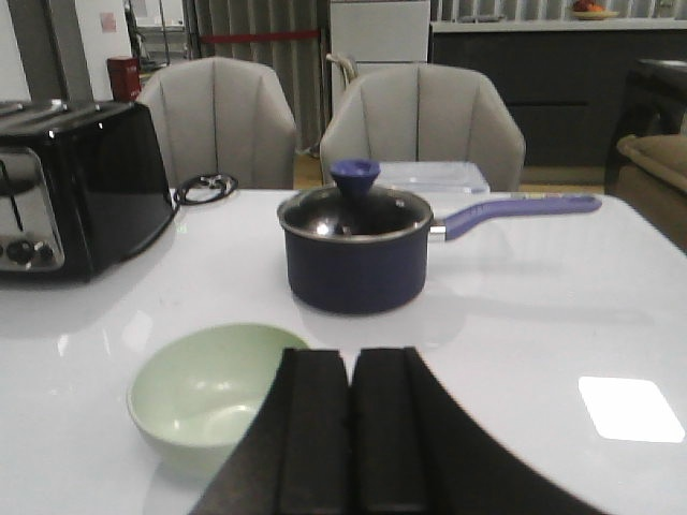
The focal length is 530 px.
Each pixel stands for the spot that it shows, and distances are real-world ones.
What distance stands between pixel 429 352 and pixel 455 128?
0.931 m

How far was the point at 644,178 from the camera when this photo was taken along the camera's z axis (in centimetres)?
150.6

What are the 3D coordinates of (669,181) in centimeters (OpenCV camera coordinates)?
(86.0, -16.5, 139.4)

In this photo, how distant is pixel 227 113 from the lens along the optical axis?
1560mm

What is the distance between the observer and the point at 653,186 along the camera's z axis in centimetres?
146.1

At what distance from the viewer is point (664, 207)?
1383 millimetres

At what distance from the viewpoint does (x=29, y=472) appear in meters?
0.375

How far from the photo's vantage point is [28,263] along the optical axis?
0.608 metres

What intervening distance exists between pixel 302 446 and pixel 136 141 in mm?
703

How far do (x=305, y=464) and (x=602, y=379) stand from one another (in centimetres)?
45.2

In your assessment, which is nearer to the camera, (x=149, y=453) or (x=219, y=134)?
(x=149, y=453)

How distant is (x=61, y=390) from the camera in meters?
0.457

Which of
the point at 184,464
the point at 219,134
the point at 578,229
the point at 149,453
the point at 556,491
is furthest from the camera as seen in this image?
the point at 219,134

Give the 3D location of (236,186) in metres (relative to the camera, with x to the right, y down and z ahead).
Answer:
(-0.184, -0.105, 0.943)

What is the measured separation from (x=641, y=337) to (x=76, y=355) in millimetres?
540

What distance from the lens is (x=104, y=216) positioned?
0.641 meters

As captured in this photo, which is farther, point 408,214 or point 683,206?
point 683,206

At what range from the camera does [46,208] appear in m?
0.586

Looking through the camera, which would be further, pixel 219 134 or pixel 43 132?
pixel 219 134

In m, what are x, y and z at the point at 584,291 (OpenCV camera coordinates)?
(0.275, 0.052, 0.599)

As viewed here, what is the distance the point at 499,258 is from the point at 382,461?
2.076 ft

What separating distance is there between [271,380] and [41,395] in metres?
0.194

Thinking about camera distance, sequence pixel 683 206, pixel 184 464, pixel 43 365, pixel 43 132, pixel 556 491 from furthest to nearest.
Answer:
1. pixel 683 206
2. pixel 43 132
3. pixel 43 365
4. pixel 184 464
5. pixel 556 491
